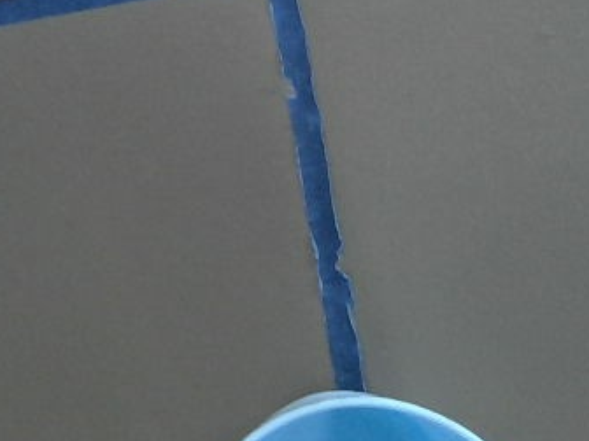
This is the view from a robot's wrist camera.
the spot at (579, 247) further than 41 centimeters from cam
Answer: No
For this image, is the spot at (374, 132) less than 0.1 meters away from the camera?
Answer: No
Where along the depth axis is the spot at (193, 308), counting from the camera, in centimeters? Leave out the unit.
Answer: 25.7
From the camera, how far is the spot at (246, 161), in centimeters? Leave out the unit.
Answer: 26.0
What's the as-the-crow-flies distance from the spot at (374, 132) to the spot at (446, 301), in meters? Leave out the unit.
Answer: 0.057
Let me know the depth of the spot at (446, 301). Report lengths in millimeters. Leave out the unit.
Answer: 259
